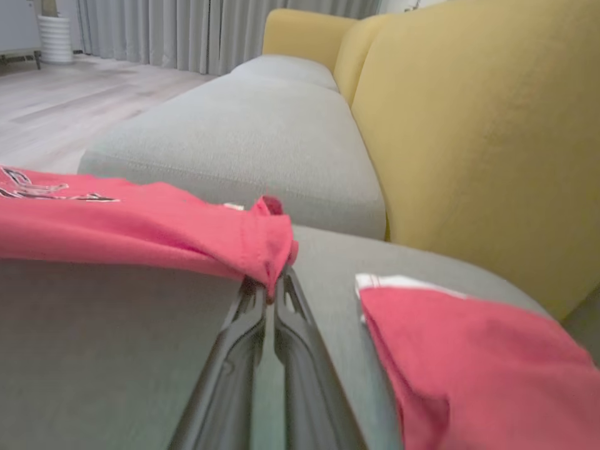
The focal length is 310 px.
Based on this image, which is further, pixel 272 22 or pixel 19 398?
pixel 272 22

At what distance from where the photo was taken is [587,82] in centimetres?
35.0

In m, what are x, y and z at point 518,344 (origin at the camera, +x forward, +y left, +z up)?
(0.191, -0.131, -0.072)

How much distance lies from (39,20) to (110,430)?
10.905ft

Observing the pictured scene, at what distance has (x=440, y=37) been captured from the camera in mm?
591

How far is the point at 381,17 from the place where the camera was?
4.664 ft

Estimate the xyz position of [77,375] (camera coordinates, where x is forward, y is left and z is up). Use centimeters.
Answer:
(14.3, 11.6, -7.8)

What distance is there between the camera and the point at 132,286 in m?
0.203

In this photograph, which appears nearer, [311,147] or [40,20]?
[311,147]

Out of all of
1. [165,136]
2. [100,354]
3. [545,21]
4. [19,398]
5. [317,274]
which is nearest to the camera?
[19,398]

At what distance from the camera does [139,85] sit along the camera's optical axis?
2307mm

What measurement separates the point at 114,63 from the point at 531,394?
12.181 feet

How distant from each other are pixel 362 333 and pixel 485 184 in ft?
1.007

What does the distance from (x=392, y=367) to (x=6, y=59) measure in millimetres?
3564

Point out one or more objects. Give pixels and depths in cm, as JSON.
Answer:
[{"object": "yellow backrest", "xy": [490, 124], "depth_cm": 40.1}]

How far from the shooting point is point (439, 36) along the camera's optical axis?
23.61 inches

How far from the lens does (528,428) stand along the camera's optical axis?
0.465ft

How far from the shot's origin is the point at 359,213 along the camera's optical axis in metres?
0.523
